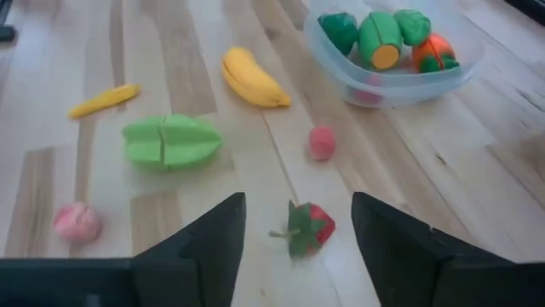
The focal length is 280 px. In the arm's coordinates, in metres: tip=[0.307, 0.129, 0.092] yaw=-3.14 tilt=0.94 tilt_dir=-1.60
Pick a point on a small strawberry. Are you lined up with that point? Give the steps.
Small strawberry: at (311, 225)
Spot straight below the gripper: (281, 265)
Offset right in the image ≈ 0.019 m
Offset up in the image ≈ 0.020 m
Image right, in the arm's axes = (cos(yaw), sin(yaw)) = (cos(-3.14), sin(-3.14)) = (-1.000, -0.002)
Image up, in the arm's axes = (-sin(yaw), cos(yaw)) = (0.002, -1.000)
Move = offset right × image right + offset up × image up = 0.019 × (-1.000, -0.002) + 0.020 × (0.002, -1.000) = (-0.019, -0.020) m
Goal = tip + move = (0.307, 0.129) + (-0.019, -0.020) = (0.288, 0.109) m
Length of the move = √((-0.019)² + (-0.020)²) = 0.028 m
Lined up (within 0.02 m)? 0.028 ≥ 0.02, so no
